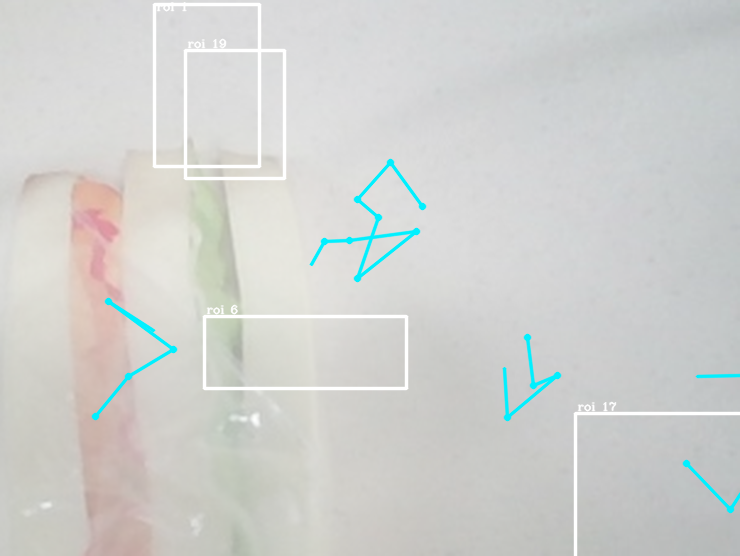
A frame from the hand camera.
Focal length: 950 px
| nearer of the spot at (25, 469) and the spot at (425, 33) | the spot at (25, 469) |
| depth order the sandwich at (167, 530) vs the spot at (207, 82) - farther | the spot at (207, 82) |
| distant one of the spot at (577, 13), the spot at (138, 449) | the spot at (577, 13) |
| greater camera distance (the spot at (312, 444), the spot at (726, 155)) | the spot at (726, 155) |
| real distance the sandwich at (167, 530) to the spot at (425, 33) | 0.105 meters |
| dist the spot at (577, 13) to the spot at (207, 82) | 0.069 meters |
